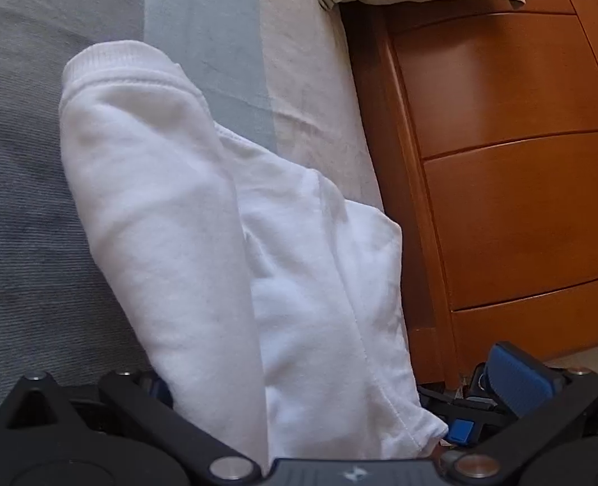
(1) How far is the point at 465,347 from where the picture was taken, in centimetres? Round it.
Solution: ~63 centimeters
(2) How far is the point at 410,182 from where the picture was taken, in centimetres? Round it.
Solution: ~67 centimeters
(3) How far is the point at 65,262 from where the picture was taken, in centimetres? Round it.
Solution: ~19 centimeters
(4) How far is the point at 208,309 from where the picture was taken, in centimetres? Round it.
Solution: ~11 centimeters
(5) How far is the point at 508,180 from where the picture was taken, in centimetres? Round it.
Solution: ~62 centimeters
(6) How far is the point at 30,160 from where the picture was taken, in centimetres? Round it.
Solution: ~18 centimeters
